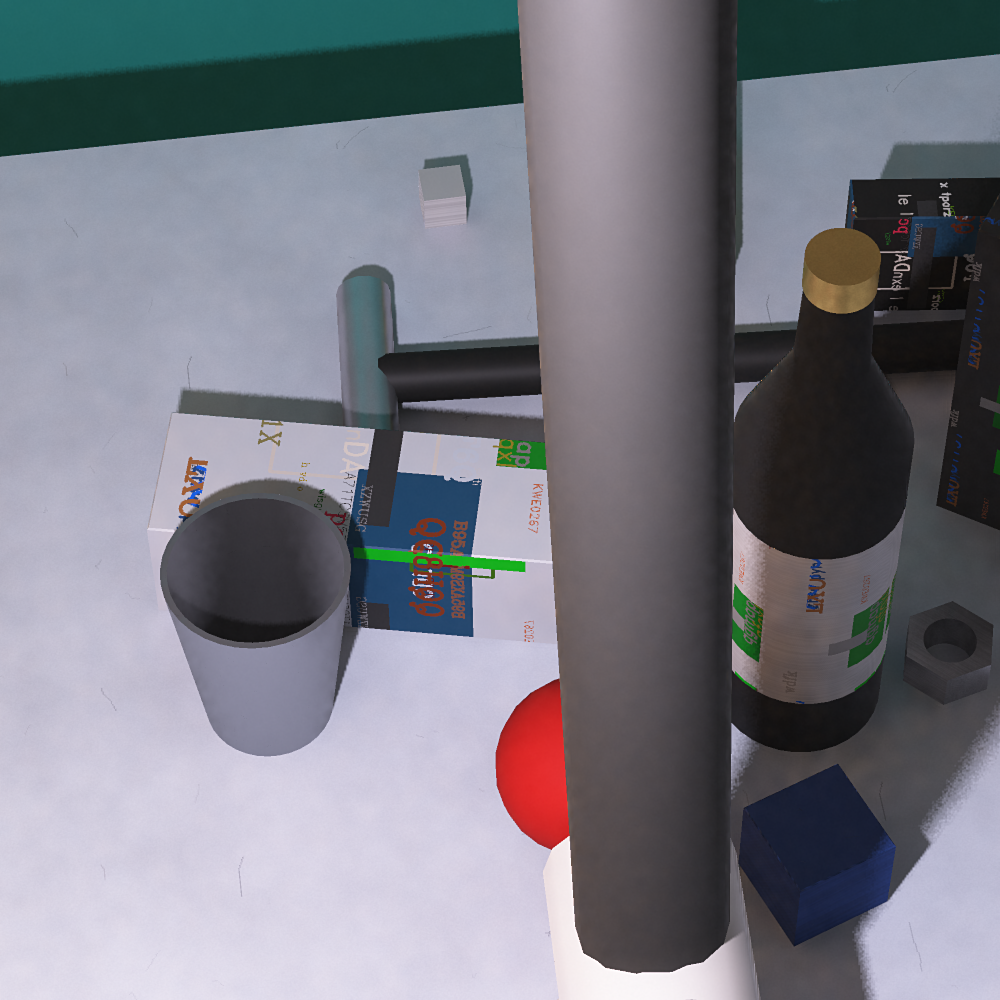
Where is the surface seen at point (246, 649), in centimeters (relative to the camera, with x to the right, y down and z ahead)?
(-10.9, 6.4, 151.9)

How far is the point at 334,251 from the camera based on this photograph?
1790 mm

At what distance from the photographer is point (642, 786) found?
1.241 metres

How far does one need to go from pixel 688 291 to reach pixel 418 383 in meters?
0.690

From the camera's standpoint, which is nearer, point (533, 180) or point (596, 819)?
point (533, 180)

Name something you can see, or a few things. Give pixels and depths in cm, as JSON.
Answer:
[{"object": "box", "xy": [393, 513], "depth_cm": 161.0}, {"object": "nut", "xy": [958, 634], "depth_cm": 163.6}]

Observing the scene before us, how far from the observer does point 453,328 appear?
1760 millimetres

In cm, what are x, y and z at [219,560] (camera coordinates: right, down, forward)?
(-12.6, 2.7, 158.7)

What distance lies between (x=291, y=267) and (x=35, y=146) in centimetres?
42.5

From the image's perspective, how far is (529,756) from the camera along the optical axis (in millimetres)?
1532

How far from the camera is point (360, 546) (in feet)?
5.249

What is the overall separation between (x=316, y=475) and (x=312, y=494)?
0.036ft

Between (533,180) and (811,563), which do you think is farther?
(811,563)

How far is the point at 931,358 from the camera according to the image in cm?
172.3

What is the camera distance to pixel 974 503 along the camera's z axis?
5.498ft

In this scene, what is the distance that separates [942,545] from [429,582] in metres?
0.250

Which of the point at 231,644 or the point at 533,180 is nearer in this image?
the point at 533,180

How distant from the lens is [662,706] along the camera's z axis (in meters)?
1.200
